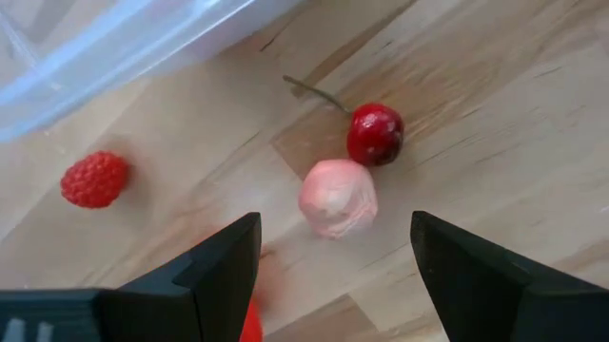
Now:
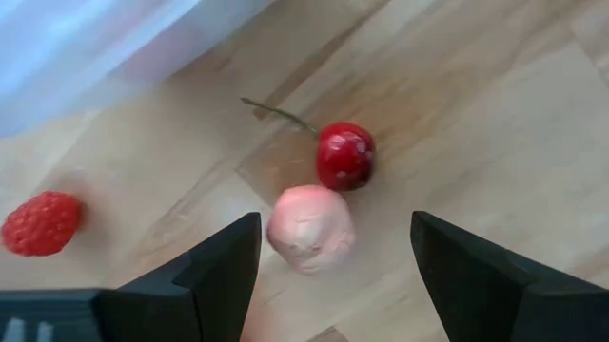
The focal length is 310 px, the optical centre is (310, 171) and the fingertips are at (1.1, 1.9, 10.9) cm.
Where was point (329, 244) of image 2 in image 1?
[356, 211]
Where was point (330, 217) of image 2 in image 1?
[358, 187]
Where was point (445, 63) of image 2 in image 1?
[476, 53]
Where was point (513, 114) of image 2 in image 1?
[536, 105]
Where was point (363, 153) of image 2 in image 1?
[392, 132]
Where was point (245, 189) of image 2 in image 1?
[278, 161]
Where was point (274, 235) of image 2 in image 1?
[306, 200]
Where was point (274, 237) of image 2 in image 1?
[306, 202]
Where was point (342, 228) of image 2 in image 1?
[368, 199]
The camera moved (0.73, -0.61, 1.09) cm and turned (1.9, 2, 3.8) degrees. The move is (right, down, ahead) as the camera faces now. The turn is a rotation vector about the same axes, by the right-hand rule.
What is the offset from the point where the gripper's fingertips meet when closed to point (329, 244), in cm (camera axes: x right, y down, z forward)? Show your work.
Match in image 1: (356, 211)
Lens distortion: small
With the camera's turn undone = (356, 211) rotated by (-1.9, -2, -3.8) degrees = (348, 218)
Disparity in y = 218 - 244 = -26 px
Pixels from centre = 218 - 171 = 47 px
Depth = (focal length × move down - pixels from centre × move ahead) / disparity = (310 × (-0.61) - 47 × 1.09) / (-26) = (-189.1 - 51.23) / (-26) = -240.33 / (-26) = 9.2 cm
Right of the camera = (x - centre x) × depth / focal length = (329 - 310) × 9.2 / 310 = 0.6 cm
Down from the camera = (y - centre y) × depth / focal length = (244 - 171) × 9.2 / 310 = 2.2 cm
From the fingertips = (right, down, depth) - fingertips = (0.6, 2.2, 9.2) - (1.1, 1.9, 10.9) = (-0.5, 0.3, -1.7) cm
Would the fingertips close on that exact spot? yes
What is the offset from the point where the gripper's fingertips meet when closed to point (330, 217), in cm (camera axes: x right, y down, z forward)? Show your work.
Match in image 1: (358, 187)
Lens distortion: small
With the camera's turn undone = (358, 187) rotated by (-1.9, -2, -3.8) degrees = (348, 194)
Disparity in y = 194 - 217 = -23 px
Pixels from centre = 194 - 171 = 23 px
Depth = (focal length × move down - pixels from centre × move ahead) / disparity = (310 × (-0.61) - 23 × 1.09) / (-23) = (-189.1 - 25.07) / (-23) = -214.17 / (-23) = 9.3 cm
Right of the camera = (x - centre x) × depth / focal length = (330 - 310) × 9.3 / 310 = 0.6 cm
Down from the camera = (y - centre y) × depth / focal length = (217 - 171) × 9.3 / 310 = 1.4 cm
From the fingertips = (right, down, depth) - fingertips = (0.6, 1.4, 9.3) - (1.1, 1.9, 10.9) = (-0.5, -0.5, -1.6) cm
Would the fingertips close on that exact spot? maybe
